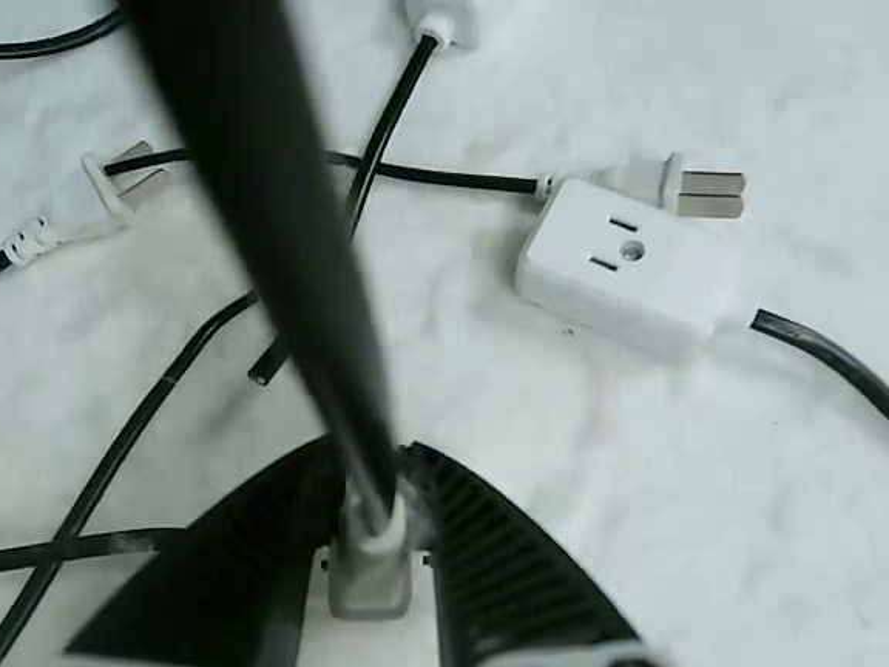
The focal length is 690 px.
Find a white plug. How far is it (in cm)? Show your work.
Position in the image: (616, 266)
Edges: (605, 334), (656, 208)
Size in pixels = sqrt((656 - 605)**2 + (334 - 208)**2) = 136 px
Real size ~ 3.4 cm
Depth = focal length * real size / size in pixels = 690 * 3.4 / 136 = 17.2 cm
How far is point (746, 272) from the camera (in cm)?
18.2
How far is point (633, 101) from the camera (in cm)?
20.4
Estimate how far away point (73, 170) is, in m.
0.215
